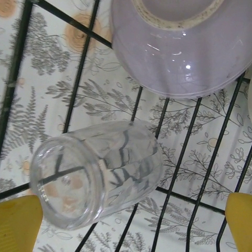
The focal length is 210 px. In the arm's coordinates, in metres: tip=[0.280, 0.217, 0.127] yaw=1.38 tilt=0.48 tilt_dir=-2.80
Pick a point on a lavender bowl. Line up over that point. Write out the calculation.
Lavender bowl: at (187, 47)
Where the gripper would land: (153, 171)
Error right in the picture ≈ 0.025 m
Error up in the picture ≈ 0.077 m
Picture right, in the arm's axes = (cos(yaw), sin(yaw)) = (cos(1.38), sin(1.38)) = (0.190, 0.982)
Picture up, in the arm's axes = (-sin(yaw), cos(yaw)) = (-0.982, 0.190)
Move = error right * picture right + error up * picture up = 0.025 * (0.190, 0.982) + 0.077 * (-0.982, 0.190) = (-0.071, 0.039) m
Goal = tip + move = (0.280, 0.217) + (-0.071, 0.039) = (0.209, 0.256) m
Length of the move = sqrt((-0.071)^2 + 0.039^2) = 0.081 m
Already lined up (within 0.02 m)? 0.081 >= 0.02, so no
